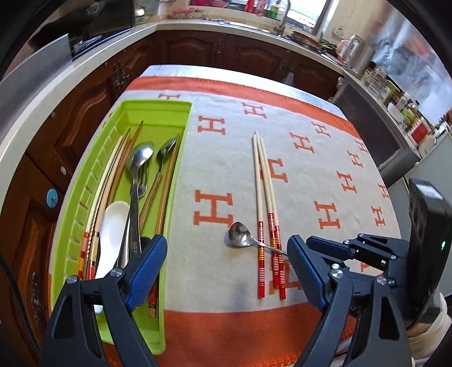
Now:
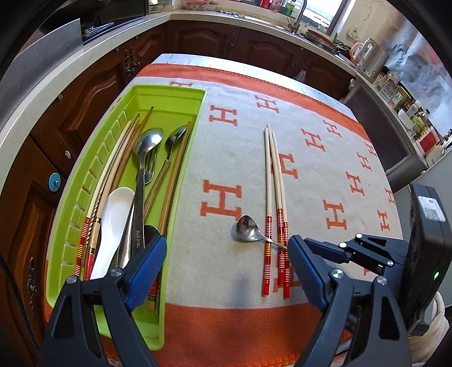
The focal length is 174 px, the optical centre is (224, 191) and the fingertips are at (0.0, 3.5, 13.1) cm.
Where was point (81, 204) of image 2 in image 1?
[79, 219]
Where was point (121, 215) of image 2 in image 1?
[118, 229]
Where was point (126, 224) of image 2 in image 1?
[123, 236]
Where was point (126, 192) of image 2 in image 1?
[122, 206]
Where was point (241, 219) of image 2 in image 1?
[233, 226]
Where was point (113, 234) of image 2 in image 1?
[112, 247]
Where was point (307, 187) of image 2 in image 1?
[297, 189]
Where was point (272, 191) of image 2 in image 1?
[263, 197]
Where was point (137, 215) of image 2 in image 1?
[133, 228]
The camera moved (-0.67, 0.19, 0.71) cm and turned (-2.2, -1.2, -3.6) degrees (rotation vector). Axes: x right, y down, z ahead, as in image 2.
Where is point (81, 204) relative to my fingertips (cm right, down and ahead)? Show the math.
Match in image 1: (79, 219)
Lens distortion: too large to triangulate
Depth ≈ 13.7 cm
Right of the camera ≈ -15.2 cm
Down from the camera ≈ 1.3 cm
Offset = (right, down, depth) - fingertips = (-15.2, 1.3, 13.7) - (0.0, 3.5, 13.1) = (-15.2, -2.2, 0.6) cm
Would closing now pinch that exact spot? no
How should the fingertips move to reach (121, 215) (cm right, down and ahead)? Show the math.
Match in image 1: (118, 229)
Lens distortion: too large to triangulate
Depth ≈ 15.5 cm
Right of the camera ≈ -10.7 cm
Down from the camera ≈ 2.5 cm
Offset = (right, down, depth) - fingertips = (-10.7, 2.5, 15.5) - (0.0, 3.5, 13.1) = (-10.7, -1.0, 2.4) cm
Would closing now pinch that exact spot? no
